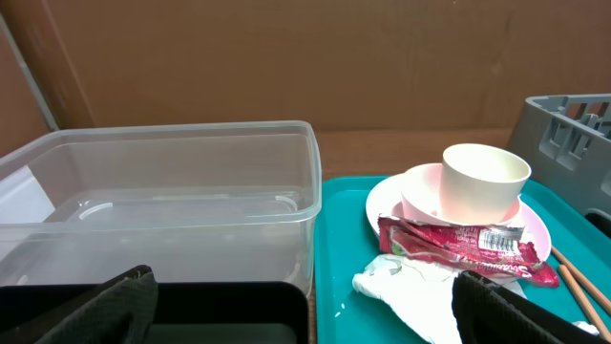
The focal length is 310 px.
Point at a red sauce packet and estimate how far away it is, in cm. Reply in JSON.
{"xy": [484, 249], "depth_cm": 27.0}
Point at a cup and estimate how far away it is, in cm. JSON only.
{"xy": [484, 171], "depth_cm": 30.2}
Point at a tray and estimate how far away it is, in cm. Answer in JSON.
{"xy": [366, 323], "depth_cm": 25.7}
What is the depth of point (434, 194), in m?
0.388
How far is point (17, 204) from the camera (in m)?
0.322
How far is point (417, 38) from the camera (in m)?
0.520
